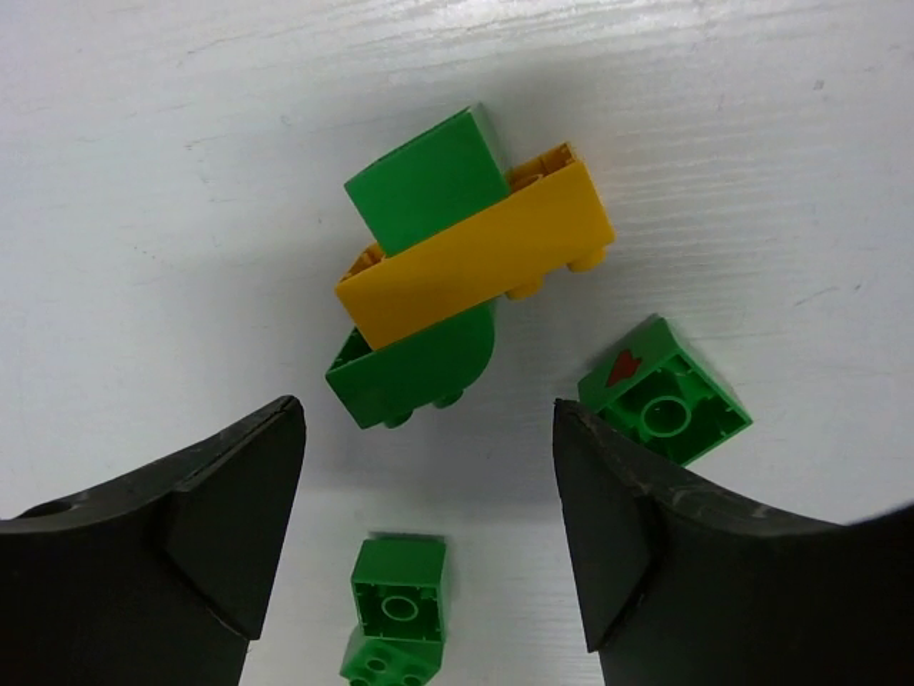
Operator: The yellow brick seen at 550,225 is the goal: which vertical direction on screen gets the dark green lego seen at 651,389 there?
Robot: Up
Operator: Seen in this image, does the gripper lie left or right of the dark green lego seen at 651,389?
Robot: Left
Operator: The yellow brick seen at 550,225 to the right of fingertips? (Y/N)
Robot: Y
